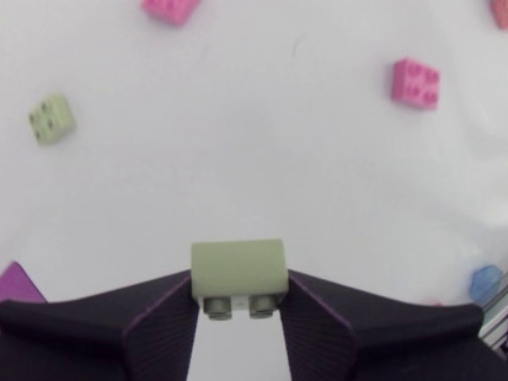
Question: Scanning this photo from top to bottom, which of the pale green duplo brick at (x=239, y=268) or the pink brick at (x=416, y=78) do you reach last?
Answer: the pale green duplo brick

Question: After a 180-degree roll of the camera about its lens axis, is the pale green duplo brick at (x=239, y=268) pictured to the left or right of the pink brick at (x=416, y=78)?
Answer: right

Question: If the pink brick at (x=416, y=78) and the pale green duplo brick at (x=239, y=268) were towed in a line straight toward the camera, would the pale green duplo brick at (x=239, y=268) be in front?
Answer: yes

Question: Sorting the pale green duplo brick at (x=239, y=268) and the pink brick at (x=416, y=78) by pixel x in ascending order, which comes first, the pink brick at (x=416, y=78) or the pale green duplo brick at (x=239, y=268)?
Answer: the pale green duplo brick

